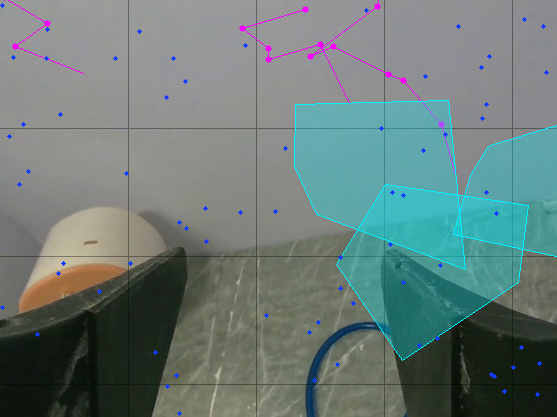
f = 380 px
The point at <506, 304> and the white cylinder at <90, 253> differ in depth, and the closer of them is the point at <506, 304>.
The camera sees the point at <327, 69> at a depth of 565 mm.
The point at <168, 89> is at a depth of 627 mm.
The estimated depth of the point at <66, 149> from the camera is 750 mm.
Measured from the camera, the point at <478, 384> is 67 mm away.
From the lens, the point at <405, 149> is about 643 mm away.
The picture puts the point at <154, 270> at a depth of 118 mm.
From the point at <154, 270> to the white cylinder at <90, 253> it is 626 mm.
